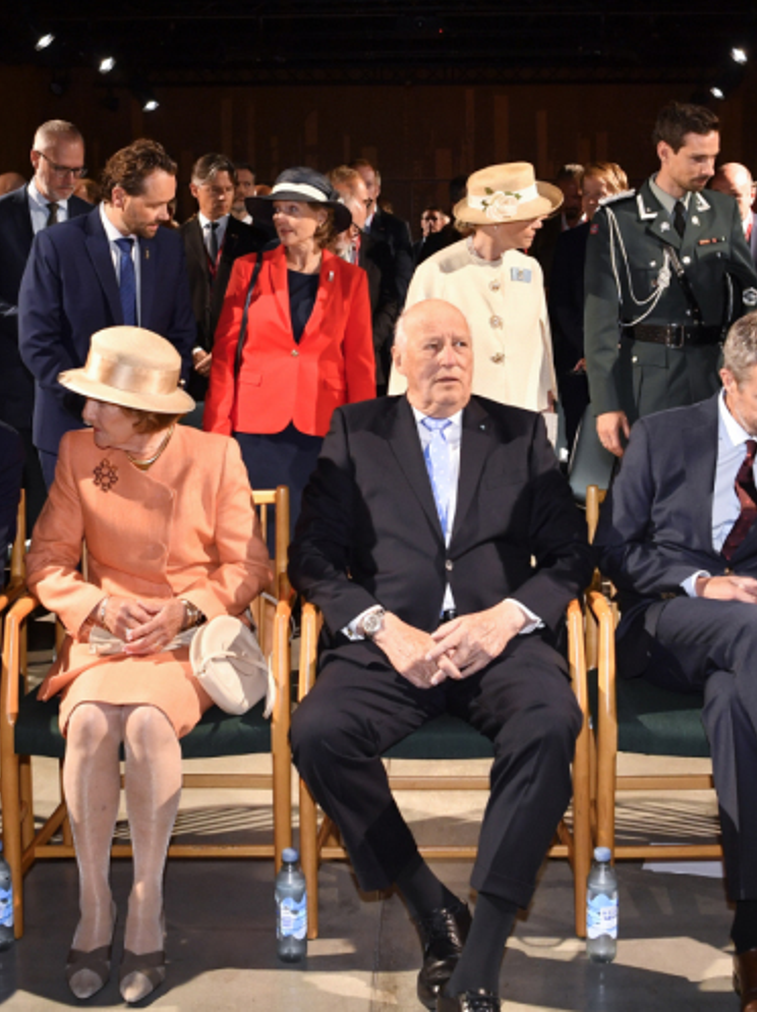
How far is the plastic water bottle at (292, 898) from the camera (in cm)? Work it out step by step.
Endpoints: (288, 847), (293, 963)
Physical size ≈ 24.1 cm
Apparent size = √((293 - 288)² + (963 - 847)²) = 116 px
Focal length ≈ 1360 px
Distance from the camera = focal length · physical size / apparent size = 1360 · 24.1 / 116 = 282.6 cm
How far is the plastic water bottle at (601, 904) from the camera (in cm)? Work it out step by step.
Endpoints: (602, 846), (601, 961)
Physical size ≈ 23.9 cm
Apparent size = √((602 - 601)² + (961 - 846)²) = 115 px
Distance from the camera = focal length · physical size / apparent size = 1360 · 23.9 / 115 = 282.6 cm
